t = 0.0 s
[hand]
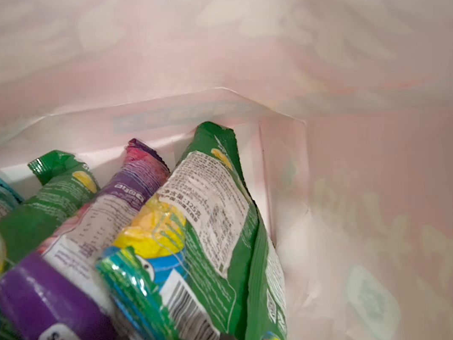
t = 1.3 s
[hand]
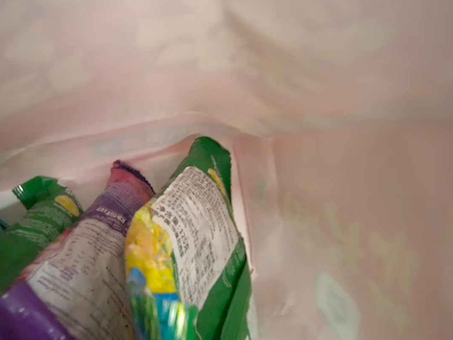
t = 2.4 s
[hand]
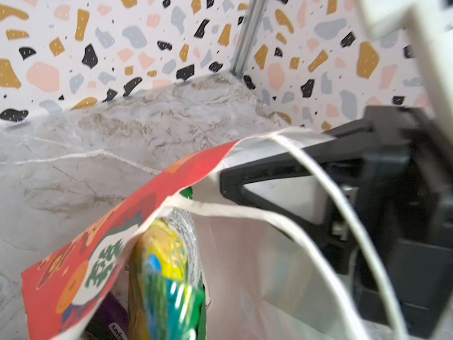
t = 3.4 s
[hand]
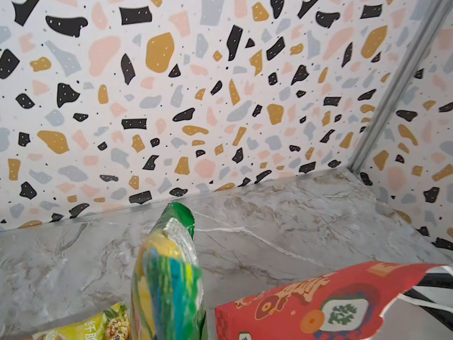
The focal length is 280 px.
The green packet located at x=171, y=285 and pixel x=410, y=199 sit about 92 centimetres from each other.
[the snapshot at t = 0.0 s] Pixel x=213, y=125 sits 19 centimetres from the camera.
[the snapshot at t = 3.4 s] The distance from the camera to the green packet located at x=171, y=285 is 8 centimetres.
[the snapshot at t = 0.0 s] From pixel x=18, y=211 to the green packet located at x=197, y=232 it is 8 centimetres.
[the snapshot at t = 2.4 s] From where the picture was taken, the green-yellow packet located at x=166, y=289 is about 8 centimetres away.
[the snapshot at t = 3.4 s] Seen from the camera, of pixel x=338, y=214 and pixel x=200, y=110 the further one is pixel x=338, y=214.
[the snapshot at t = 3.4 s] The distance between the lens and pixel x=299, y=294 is 34 centimetres.
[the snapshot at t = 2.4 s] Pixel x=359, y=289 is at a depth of 13 centimetres.
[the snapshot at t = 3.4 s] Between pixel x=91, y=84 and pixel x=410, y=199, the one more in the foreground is pixel x=91, y=84.
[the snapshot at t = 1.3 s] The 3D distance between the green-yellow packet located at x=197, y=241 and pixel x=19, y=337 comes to 6 centimetres.
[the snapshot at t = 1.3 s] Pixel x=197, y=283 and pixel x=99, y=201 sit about 6 centimetres from each other.
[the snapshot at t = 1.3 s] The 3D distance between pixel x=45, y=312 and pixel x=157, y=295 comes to 4 centimetres.
